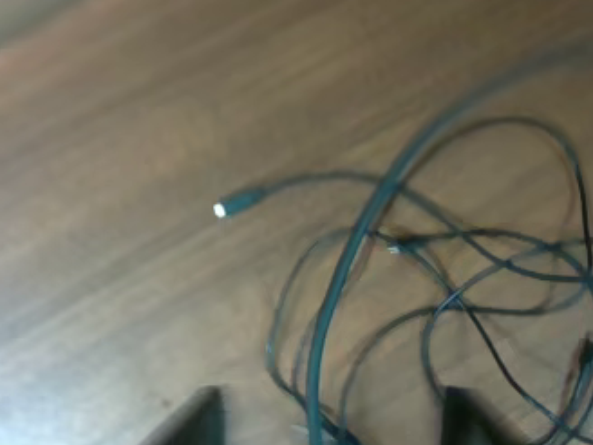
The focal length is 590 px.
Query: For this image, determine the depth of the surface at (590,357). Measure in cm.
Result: 38.1cm.
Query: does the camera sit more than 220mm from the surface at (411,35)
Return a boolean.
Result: True
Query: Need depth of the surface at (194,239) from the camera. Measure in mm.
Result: 448mm.
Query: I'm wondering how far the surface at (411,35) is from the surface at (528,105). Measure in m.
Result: 0.109m.
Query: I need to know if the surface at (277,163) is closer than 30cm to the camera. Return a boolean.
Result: False
